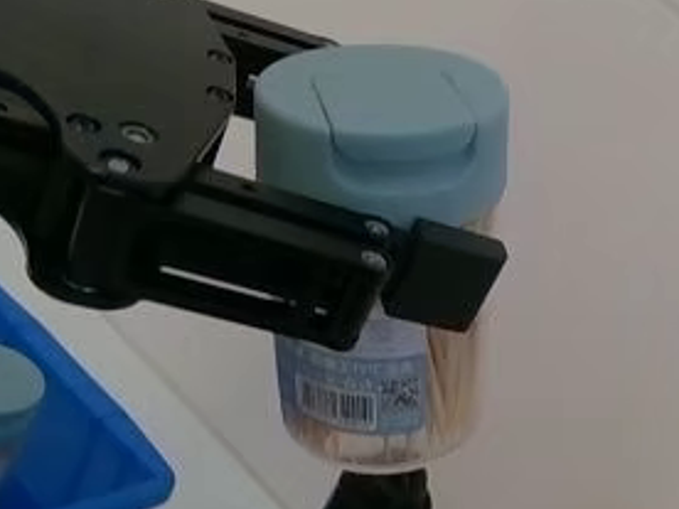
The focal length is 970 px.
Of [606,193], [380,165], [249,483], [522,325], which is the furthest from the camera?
[249,483]

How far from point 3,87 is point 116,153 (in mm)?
23

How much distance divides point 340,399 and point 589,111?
286 millimetres

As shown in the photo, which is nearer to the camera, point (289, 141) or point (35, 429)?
point (289, 141)

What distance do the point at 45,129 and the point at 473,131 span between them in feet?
0.24

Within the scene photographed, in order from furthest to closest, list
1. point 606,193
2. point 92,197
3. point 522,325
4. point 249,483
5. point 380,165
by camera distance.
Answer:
point 249,483, point 522,325, point 606,193, point 380,165, point 92,197

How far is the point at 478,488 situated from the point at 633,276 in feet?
0.46

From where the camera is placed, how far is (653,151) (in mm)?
426

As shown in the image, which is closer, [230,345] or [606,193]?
[606,193]

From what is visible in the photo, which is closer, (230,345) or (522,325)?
(522,325)

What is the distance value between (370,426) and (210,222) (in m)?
0.07

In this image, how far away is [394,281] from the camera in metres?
0.18

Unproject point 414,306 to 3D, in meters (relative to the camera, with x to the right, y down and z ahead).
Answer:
(0.014, 0.009, 0.177)

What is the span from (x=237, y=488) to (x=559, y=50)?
0.31 m

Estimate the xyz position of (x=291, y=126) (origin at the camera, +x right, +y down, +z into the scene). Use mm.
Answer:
(-8, -23, 174)

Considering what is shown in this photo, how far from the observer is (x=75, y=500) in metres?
0.48

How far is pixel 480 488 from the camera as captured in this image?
494mm

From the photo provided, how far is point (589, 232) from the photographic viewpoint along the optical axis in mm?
448

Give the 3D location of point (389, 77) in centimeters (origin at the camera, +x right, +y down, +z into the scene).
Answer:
(1.0, -3.4, 18.9)

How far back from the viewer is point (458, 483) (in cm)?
50.3

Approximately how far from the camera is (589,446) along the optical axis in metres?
0.45

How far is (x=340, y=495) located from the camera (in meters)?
0.36

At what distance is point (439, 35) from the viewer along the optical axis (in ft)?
1.63
